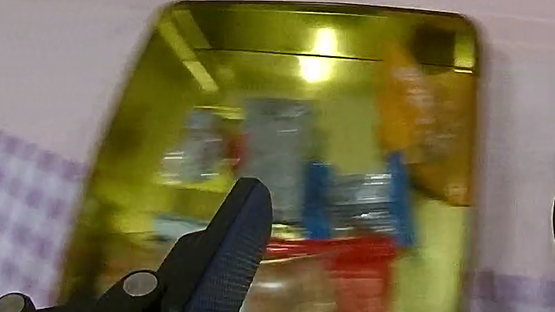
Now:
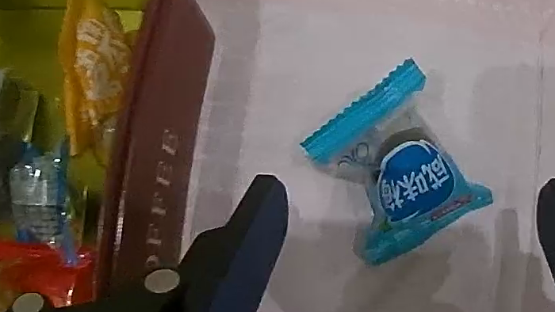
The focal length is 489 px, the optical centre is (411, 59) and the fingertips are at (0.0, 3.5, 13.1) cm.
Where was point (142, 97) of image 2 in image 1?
[476, 126]
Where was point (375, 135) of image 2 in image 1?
out of view
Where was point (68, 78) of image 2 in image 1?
[394, 109]
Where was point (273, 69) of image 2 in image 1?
[531, 108]
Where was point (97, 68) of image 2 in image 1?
[425, 102]
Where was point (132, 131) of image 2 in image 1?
[474, 149]
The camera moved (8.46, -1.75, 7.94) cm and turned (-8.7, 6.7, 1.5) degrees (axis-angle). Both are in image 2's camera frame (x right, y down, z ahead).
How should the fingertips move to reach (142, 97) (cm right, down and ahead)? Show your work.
In image 1: (476, 126)
Lens distortion: too large to triangulate
Depth ≈ 12.2 cm
Right of the camera ≈ -7.5 cm
Down from the camera ≈ 1.1 cm
Offset = (right, down, depth) − fingertips = (-7.5, 1.1, 12.2) − (0.0, 3.5, 13.1) = (-7.5, -2.4, -0.9) cm
Between the fingers? no
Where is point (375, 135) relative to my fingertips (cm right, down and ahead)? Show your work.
In image 1: out of view, so can't triangulate
Depth ≈ 15.0 cm
Right of the camera = (x − centre x) × depth ÷ focal length = (375 − 411) × 15.0 ÷ 489 = -1.1 cm
Down from the camera = (y − centre y) × depth ÷ focal length = (135 − 59) × 15.0 ÷ 489 = 2.3 cm
Offset = (right, down, depth) − fingertips = (-1.1, 2.3, 15.0) − (0.0, 3.5, 13.1) = (-1.1, -1.2, 1.9) cm
Between the fingers? no
